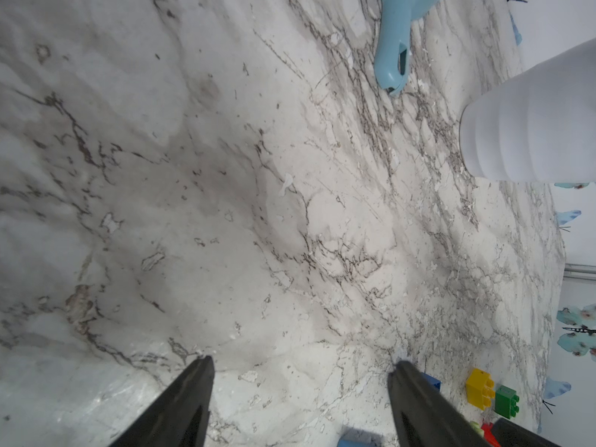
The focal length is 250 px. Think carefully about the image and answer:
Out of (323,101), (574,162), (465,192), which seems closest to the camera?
(323,101)

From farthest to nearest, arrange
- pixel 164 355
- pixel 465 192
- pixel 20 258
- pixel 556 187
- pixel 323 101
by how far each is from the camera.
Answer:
pixel 556 187, pixel 465 192, pixel 323 101, pixel 164 355, pixel 20 258

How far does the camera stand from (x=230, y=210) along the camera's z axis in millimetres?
147

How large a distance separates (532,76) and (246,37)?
0.938 ft

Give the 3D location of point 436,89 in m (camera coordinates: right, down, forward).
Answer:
(0.153, -0.138, 0.278)

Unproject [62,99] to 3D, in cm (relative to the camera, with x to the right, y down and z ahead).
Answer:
(-9.9, -4.9, 10.6)

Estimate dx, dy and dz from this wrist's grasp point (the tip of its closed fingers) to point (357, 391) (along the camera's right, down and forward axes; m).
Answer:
(0.049, 0.081, 0.115)

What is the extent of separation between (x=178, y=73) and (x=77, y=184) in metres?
0.070

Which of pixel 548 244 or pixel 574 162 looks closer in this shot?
pixel 574 162

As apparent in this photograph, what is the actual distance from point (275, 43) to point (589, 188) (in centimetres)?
76.4

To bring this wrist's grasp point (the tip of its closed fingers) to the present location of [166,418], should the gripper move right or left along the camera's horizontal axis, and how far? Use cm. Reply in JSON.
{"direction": "left", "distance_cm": 3.5}

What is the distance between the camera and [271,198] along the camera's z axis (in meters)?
0.162

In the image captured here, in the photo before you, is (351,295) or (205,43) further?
(351,295)

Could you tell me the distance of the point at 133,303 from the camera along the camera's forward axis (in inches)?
4.73

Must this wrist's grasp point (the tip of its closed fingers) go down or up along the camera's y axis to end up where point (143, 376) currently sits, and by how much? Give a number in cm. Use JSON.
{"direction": "down", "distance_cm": 1.9}

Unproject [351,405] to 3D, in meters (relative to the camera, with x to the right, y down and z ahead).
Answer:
(0.044, 0.141, 0.205)

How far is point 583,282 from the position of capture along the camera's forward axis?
2.304 ft

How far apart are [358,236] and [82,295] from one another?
0.583ft

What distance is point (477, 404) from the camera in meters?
0.328

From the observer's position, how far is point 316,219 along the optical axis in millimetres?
184

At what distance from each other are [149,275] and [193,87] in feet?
0.311

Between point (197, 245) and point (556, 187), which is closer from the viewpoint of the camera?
point (197, 245)

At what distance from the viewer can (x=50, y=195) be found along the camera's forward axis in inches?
4.09

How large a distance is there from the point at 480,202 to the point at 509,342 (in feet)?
0.862

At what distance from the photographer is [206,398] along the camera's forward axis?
0.293ft

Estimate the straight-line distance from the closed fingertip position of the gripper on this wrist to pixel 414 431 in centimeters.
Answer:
4.0

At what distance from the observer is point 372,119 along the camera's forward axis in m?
0.218
